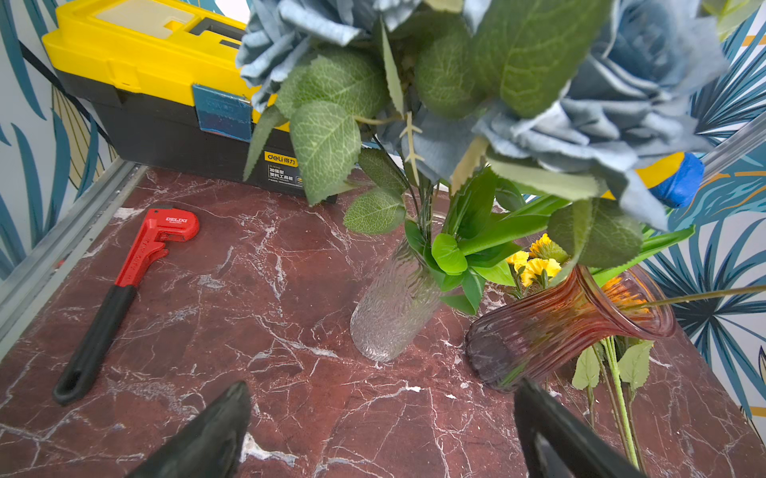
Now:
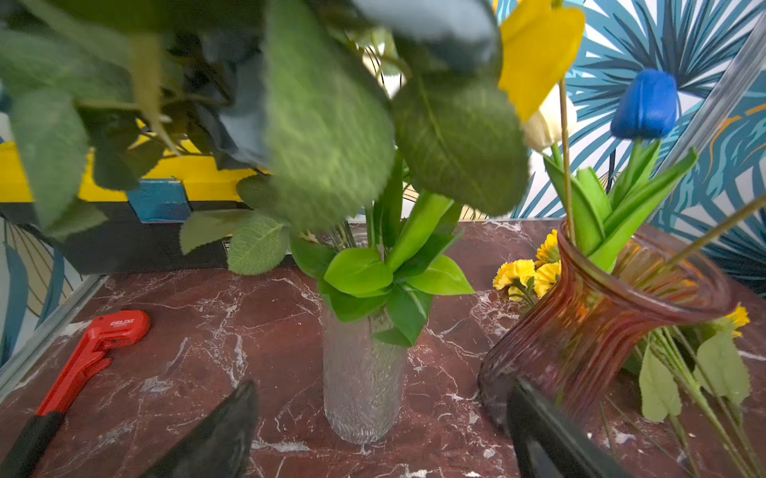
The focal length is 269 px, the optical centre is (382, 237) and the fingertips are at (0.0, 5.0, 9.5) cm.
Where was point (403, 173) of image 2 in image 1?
[497, 190]
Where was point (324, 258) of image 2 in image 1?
[414, 232]
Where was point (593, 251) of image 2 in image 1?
[596, 272]
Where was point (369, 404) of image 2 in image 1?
[397, 336]
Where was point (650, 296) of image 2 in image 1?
[624, 315]
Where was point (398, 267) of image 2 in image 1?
[468, 255]
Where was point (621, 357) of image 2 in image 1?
[581, 348]
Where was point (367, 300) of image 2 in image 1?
[451, 277]
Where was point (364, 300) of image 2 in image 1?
[449, 277]
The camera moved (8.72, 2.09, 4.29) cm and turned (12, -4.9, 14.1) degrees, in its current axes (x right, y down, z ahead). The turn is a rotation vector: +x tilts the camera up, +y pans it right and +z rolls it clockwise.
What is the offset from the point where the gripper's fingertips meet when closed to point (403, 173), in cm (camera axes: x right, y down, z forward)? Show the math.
Match in image 1: (497, 190)
Lens distortion: small
Without the rotation = (497, 190) rotated by (-12, 4.9, -14.1) degrees = (513, 216)
Shift in x = 513 - 403 = 110 px
Pixels from centre = 513 - 382 = 131 px
Depth = (focal length * move right - pixels from centre * move ahead) / shift = (269 * 8.72 - 131 * 4.29) / 110 = (2345.68 - 561.99) / 110 = 1783.69 / 110 = 16.2 cm
Right of the camera: about 1.3 cm
Down from the camera: about -3.7 cm
Offset = (right, down, depth) - fingertips = (1.3, -3.7, 16.2) - (0.0, 5.0, 9.5) = (1.3, -8.7, 6.7) cm
Would closing now pinch that exact spot? no
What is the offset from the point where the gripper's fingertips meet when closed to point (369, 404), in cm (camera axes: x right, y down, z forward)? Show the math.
Match in image 1: (397, 336)
Lens distortion: small
Without the rotation = (397, 336) rotated by (-12, 4.9, -14.1) degrees = (457, 397)
Shift in x = 457 - 369 = 88 px
Pixels from centre = 457 - 382 = 75 px
Depth = (focal length * move right - pixels from centre * move ahead) / shift = (269 * 8.72 - 75 * 4.29) / 88 = (2345.68 - 321.75) / 88 = 2023.93 / 88 = 23.0 cm
Right of the camera: about -1.1 cm
Down from the camera: about 13.3 cm
Offset = (right, down, depth) - fingertips = (-1.1, 13.3, 23.0) - (0.0, 5.0, 9.5) = (-1.1, 8.3, 13.5) cm
Would closing now pinch that exact spot? no
